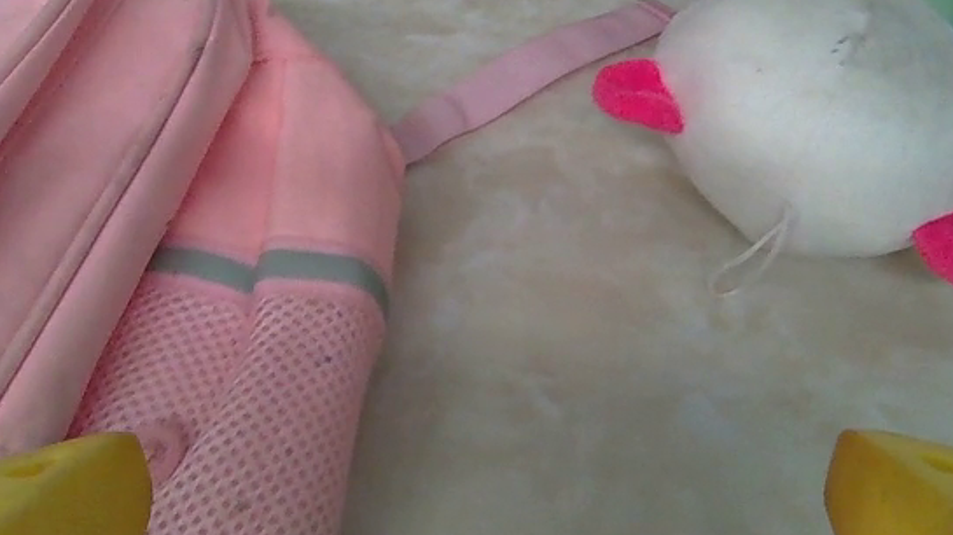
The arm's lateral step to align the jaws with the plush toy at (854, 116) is 11.3 cm to the right.
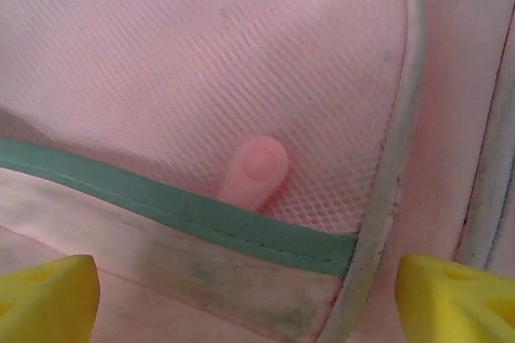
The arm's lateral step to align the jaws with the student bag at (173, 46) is 2.3 cm to the left.
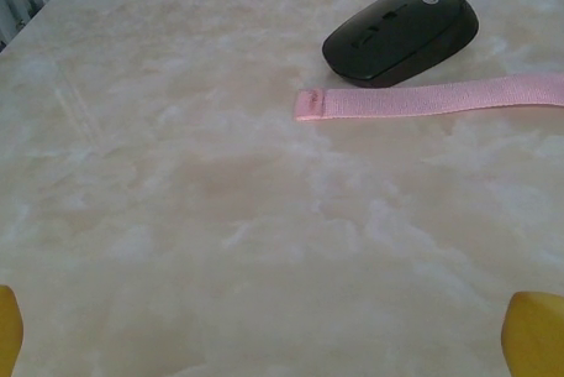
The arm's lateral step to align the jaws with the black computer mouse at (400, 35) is 8.0 cm to the right.
